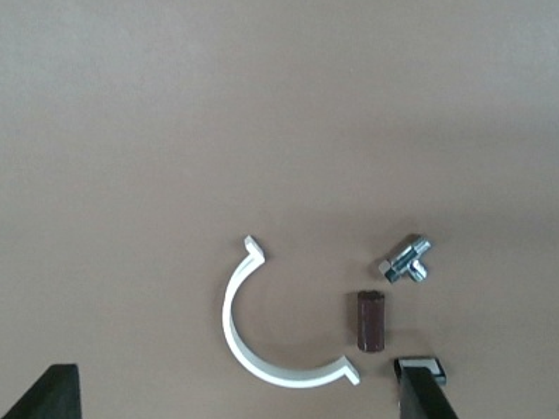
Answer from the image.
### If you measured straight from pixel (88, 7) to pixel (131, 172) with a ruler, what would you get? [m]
About 0.17 m

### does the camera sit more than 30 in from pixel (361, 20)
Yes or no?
No

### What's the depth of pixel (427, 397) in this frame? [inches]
About 5 in

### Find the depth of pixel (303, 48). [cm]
About 54 cm

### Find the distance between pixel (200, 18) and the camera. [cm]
About 53 cm

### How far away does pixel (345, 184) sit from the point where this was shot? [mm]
About 573 mm

